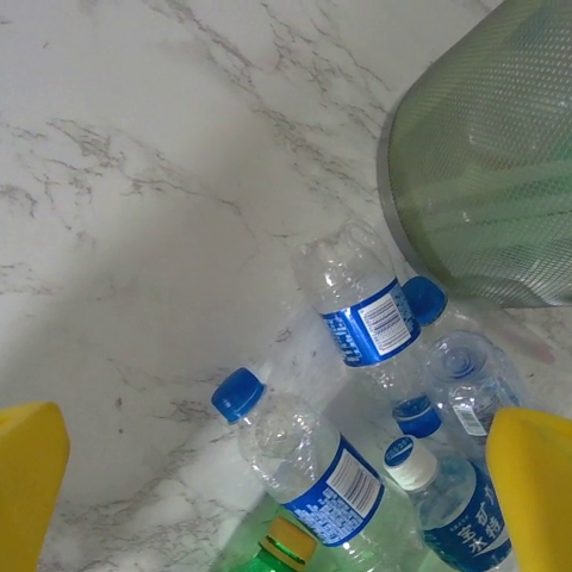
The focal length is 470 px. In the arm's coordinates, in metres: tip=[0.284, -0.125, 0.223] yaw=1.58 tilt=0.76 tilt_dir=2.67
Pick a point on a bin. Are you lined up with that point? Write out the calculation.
Bin: at (536, 155)
Where the gripper would land, going straight down: (140, 374)
Offset right in the image: about 0.172 m
Offset up in the image: about 0.117 m
Image right, in the arm's axes = (cos(yaw), sin(yaw)) = (cos(1.58), sin(1.58)) = (-0.009, 1.000)
Image up, in the arm's axes = (-sin(yaw), cos(yaw)) = (-1.000, -0.009)
Move = offset right * image right + offset up * image up = 0.172 * (-0.009, 1.000) + 0.117 * (-1.000, -0.009) = (-0.119, 0.171) m
Target = tip + move = (0.284, -0.125) + (-0.119, 0.171) = (0.165, 0.046) m
Length of the move = sqrt((-0.119)^2 + 0.171^2) = 0.208 m
Lined up (within 0.02 m)? 0.208 >= 0.02, so no
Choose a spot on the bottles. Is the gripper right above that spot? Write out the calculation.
Bottles: at (364, 322)
Where the gripper would land, going straight down: (140, 374)
Offset right in the image: about 0.126 m
Offset up in the image: about 0.035 m
Image right, in the arm's axes = (cos(yaw), sin(yaw)) = (cos(1.58), sin(1.58)) = (-0.009, 1.000)
Image up, in the arm's axes = (-sin(yaw), cos(yaw)) = (-1.000, -0.009)
Move = offset right * image right + offset up * image up = 0.126 * (-0.009, 1.000) + 0.035 * (-1.000, -0.009) = (-0.036, 0.126) m
Target = tip + move = (0.284, -0.125) + (-0.036, 0.126) = (0.248, 0.001) m
Length of the move = sqrt((-0.036)^2 + 0.126^2) = 0.131 m
Lined up (within 0.02 m)? 0.131 >= 0.02, so no
